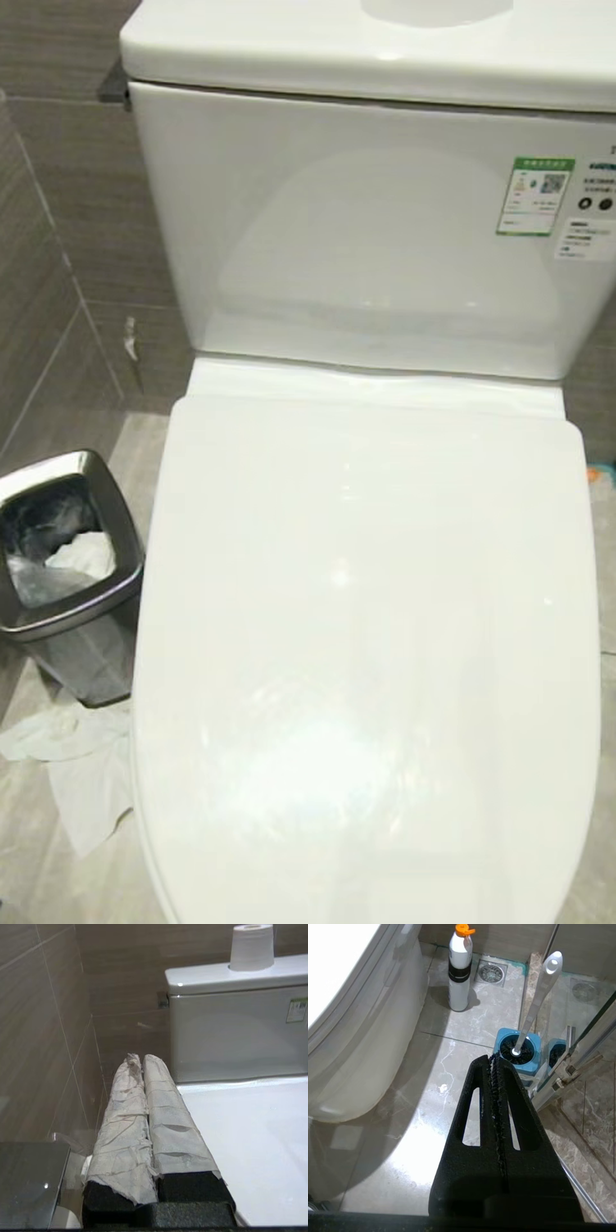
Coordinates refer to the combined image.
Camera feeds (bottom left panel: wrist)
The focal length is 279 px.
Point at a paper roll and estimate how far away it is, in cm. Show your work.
Location: (251, 948)
Edge pixels: (231, 947), (273, 947)
Size in the image = 273 - 231 = 42 px
Physical size ~ 9.9 cm
Depth = focal length * physical size / size in the image = 279 * 9.9 / 42 = 65.8 cm
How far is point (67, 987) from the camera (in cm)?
74.7
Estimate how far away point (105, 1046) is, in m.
1.105
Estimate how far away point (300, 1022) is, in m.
0.706
